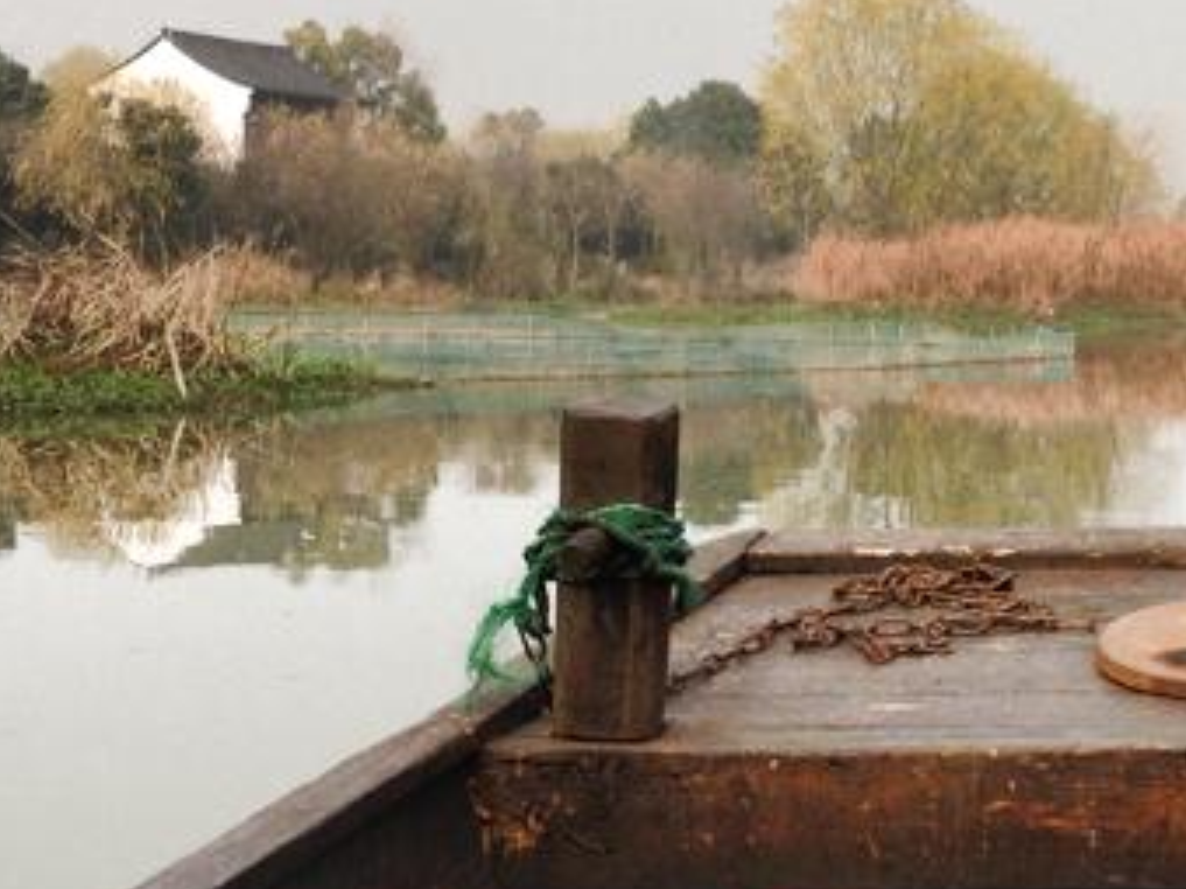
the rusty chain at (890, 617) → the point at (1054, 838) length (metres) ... 0.55
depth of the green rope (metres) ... 2.24
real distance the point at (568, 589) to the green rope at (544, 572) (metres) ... 0.04
